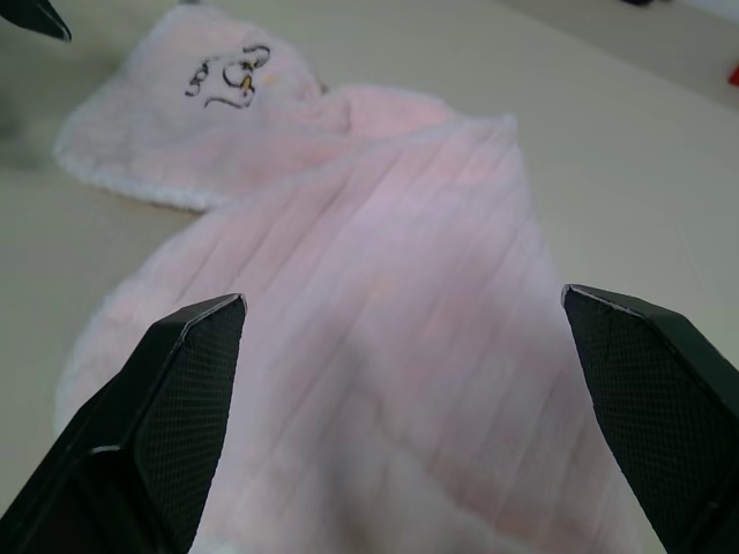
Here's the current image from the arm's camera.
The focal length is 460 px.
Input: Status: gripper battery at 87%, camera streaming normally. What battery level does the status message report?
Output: The gripper battery is at 87%.
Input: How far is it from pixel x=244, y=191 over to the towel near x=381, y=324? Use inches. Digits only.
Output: 3.9
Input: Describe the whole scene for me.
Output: A pale pink, fluffy cloth with a ribbed main part lies on a plain light surface, with a smaller section at the upper left that has a stitched face on it. Two dark gripper fingers come in from the lower left and right. Small parts of other dark and red things show at the photo's edges.
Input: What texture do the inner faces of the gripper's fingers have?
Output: A fine grid texture
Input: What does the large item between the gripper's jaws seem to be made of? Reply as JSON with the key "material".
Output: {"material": "soft, fluffy fabric"}
